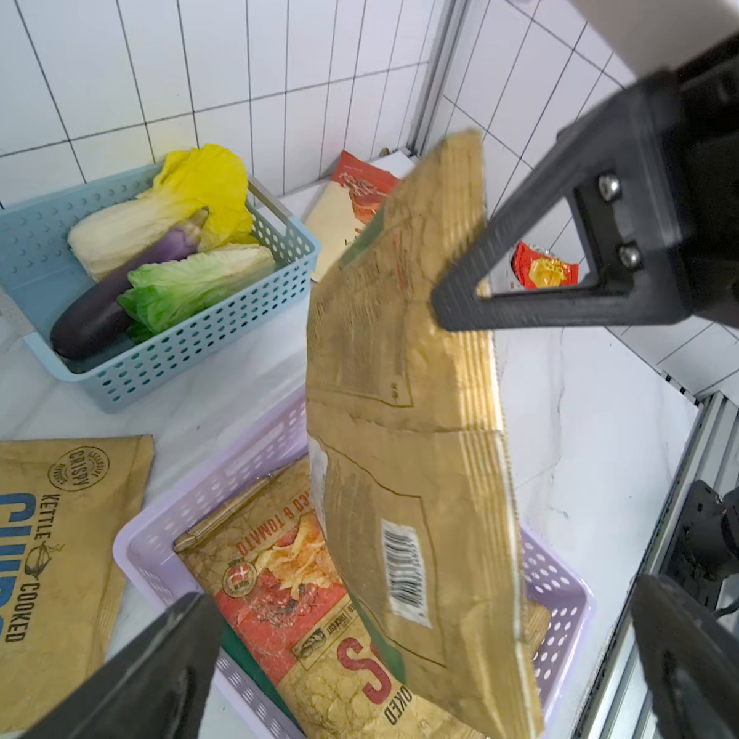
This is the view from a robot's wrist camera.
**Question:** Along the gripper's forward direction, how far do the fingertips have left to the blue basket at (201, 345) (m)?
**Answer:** The blue basket at (201, 345) is 0.357 metres ahead.

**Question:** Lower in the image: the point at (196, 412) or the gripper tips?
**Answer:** In the image, the gripper tips appear lower than the point at (196, 412).

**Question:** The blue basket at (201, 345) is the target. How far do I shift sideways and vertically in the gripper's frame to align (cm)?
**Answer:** Go 22.0 centimetres to the left and 9.4 centimetres down.

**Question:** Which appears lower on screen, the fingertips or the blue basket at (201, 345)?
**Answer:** The fingertips are lower in the picture.

